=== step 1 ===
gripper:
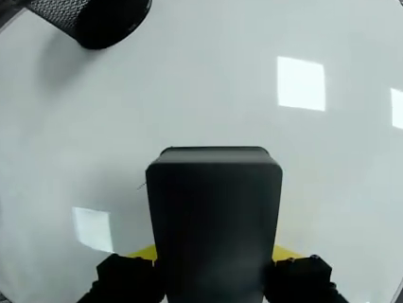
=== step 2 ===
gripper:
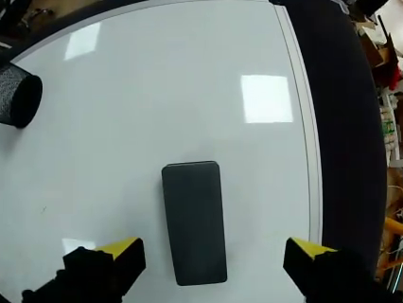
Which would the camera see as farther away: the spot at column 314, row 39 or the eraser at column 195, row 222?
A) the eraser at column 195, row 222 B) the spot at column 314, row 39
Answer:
B
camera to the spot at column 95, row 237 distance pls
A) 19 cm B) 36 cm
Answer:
A
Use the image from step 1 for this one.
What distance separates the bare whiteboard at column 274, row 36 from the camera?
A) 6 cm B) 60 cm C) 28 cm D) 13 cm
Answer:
D
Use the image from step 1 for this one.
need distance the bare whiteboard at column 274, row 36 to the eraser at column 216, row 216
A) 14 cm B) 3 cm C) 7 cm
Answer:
A
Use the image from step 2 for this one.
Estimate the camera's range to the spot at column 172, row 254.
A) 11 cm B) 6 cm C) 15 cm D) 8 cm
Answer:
C
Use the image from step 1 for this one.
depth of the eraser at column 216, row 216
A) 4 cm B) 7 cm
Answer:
B
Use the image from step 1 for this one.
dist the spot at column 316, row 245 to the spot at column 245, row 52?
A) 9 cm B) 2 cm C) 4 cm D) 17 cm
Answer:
D
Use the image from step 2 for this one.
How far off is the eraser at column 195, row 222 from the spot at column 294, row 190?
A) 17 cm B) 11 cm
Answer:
B
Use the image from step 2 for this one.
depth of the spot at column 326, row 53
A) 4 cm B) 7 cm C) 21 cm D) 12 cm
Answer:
C
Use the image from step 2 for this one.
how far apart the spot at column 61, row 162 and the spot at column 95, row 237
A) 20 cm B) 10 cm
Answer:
B
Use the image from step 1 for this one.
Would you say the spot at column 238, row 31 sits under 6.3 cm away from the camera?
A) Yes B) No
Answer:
B
